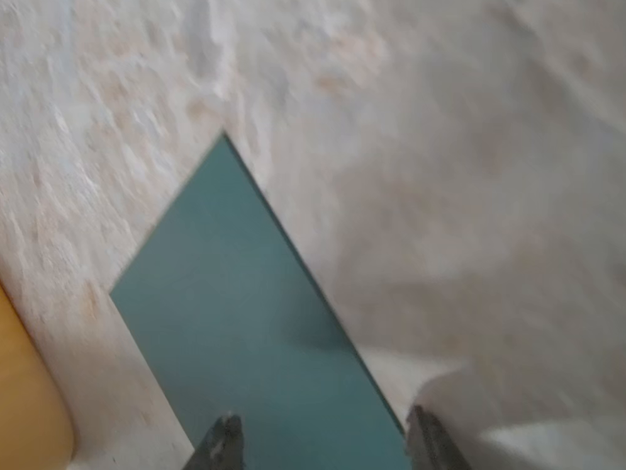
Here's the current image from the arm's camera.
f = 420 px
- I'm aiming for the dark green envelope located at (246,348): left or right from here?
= left
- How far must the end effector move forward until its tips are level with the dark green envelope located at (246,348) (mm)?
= 34
